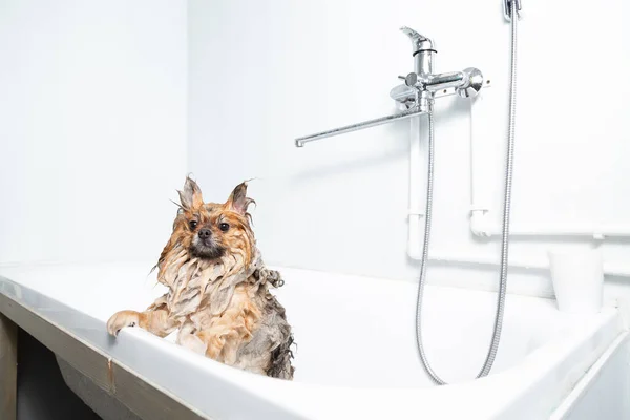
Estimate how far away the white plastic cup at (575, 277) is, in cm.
80.1
